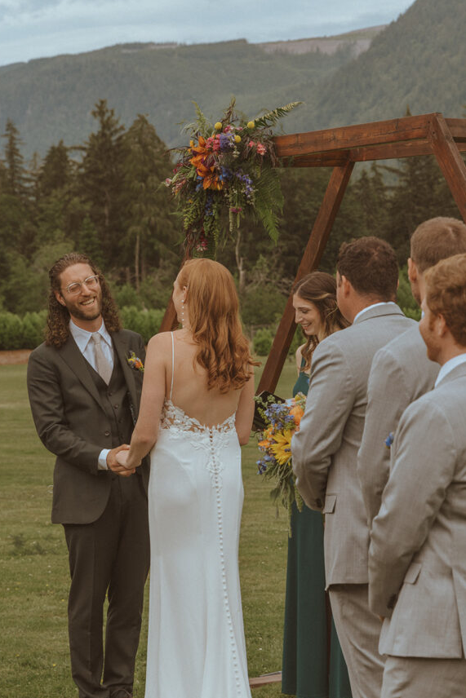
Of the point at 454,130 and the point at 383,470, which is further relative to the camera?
the point at 454,130

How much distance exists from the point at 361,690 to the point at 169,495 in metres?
1.39

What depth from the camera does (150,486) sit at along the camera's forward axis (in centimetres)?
465

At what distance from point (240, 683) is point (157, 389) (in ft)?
4.60

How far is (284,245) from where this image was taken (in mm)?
57920

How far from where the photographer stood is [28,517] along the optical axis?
11955mm

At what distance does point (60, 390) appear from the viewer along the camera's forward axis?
5.22m

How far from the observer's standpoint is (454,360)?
8.63 feet

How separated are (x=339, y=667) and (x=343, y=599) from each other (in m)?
1.86

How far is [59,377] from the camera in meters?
5.19

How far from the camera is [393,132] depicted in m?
5.14

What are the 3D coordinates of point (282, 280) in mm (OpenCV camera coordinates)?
(2692, -3726, 54688)

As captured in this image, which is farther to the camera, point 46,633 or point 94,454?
point 46,633

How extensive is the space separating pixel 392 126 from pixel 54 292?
6.37ft

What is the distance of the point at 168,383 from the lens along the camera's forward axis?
4479mm

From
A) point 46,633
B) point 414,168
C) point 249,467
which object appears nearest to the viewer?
point 46,633

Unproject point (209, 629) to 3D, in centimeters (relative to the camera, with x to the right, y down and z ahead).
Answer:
(-11, 128, 458)

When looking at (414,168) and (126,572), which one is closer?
(126,572)

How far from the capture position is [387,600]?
9.07 ft

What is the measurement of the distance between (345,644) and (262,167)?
3.15 m

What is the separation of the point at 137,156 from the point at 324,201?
229 feet

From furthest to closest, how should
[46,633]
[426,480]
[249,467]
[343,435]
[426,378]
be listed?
[249,467] → [46,633] → [343,435] → [426,378] → [426,480]

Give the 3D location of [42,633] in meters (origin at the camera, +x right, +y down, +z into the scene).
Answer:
(-1.34, 2.00, 7.06)
